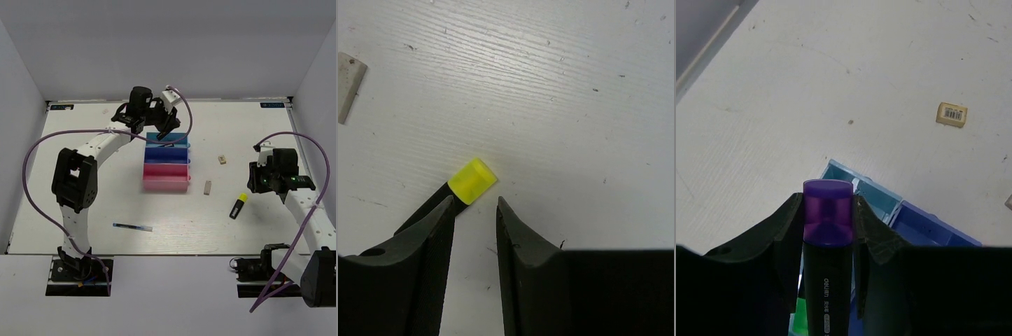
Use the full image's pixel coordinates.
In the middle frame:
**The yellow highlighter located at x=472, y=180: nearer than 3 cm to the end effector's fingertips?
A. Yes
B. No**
B

